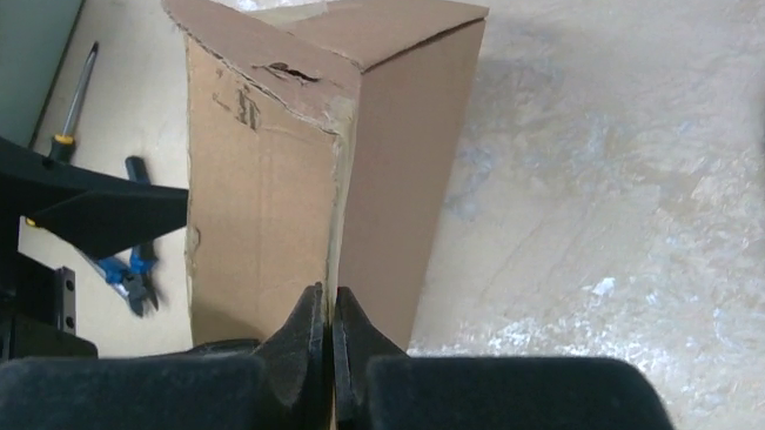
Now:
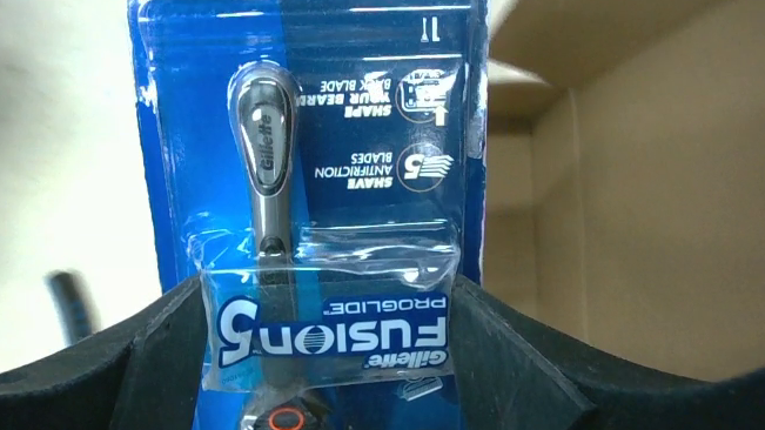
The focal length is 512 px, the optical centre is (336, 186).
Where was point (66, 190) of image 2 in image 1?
[143, 98]
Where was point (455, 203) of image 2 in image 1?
moved
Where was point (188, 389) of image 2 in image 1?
on the gripper
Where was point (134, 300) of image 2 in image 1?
[179, 184]
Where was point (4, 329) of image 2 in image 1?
hidden
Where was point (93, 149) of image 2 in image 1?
[161, 70]
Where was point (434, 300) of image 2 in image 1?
moved
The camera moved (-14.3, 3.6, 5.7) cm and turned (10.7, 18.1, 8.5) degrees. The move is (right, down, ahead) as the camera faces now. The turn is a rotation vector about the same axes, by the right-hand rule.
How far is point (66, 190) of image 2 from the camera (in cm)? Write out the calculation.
Match in image 1: (143, 98)
Lens distortion: small
With the camera's turn undone = (143, 98) rotated by (-10.7, -18.1, -8.5) degrees = (-78, 236)
Shift in x = -78 − 66 = -144 px
Pixels from centre = -78 − 336 = -414 px
Depth = (focal length × move right − pixels from centre × move ahead) ÷ shift = (512 × (-14.3) − (-414) × 5.7) ÷ (-144) = (-7321.6 − (-2359.8)) ÷ (-144) = -4961.8 ÷ (-144) = 34.5 cm
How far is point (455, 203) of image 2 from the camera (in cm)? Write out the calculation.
Match in image 1: it moved, so can't triangulate
Depth by eye ≈ 14.6 cm
